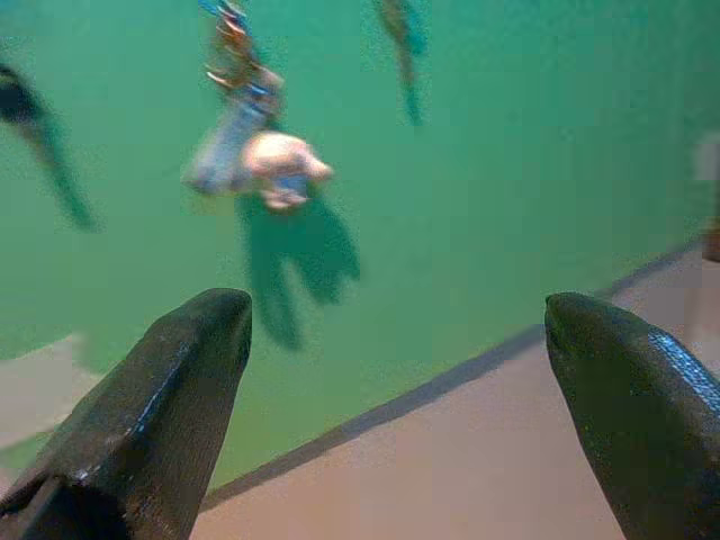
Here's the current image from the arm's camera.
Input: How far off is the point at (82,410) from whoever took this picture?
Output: about 6.2 centimetres
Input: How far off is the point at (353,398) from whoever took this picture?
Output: about 30.2 centimetres
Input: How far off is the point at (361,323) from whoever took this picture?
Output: about 28.1 centimetres
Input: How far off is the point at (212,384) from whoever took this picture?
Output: about 7.8 centimetres
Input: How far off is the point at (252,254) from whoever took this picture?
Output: about 23.2 centimetres
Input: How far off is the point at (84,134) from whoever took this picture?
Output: about 18.3 centimetres
